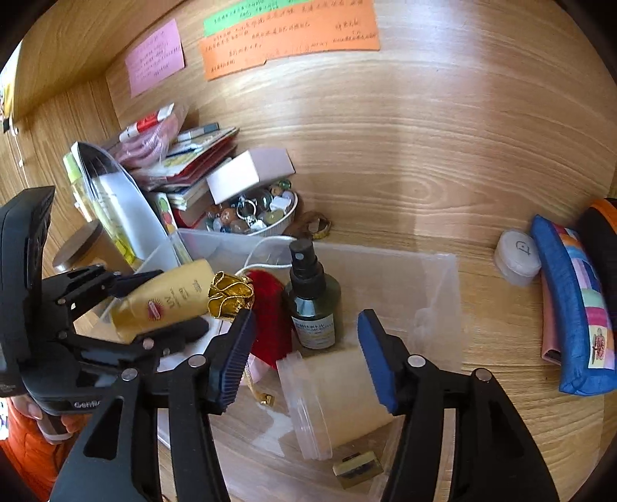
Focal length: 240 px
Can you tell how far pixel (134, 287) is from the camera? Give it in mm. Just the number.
164
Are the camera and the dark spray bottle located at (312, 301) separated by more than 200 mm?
No.
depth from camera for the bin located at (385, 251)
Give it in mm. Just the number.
151
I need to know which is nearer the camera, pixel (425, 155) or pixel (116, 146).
pixel (425, 155)
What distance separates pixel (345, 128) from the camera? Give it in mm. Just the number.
217
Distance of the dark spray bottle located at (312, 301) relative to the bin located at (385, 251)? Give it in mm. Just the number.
58
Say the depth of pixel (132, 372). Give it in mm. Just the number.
61
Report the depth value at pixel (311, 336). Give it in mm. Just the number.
159
